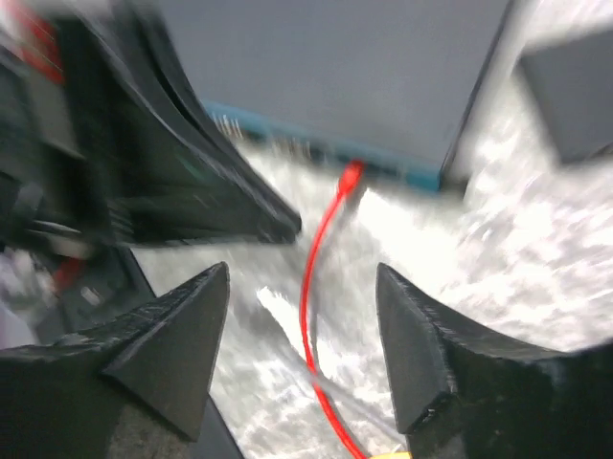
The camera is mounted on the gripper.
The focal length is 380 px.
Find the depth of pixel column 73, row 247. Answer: 159 millimetres.
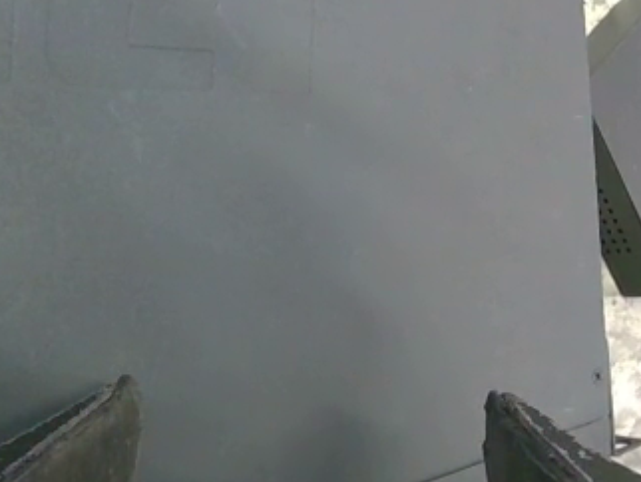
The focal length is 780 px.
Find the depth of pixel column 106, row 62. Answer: 164 millimetres.
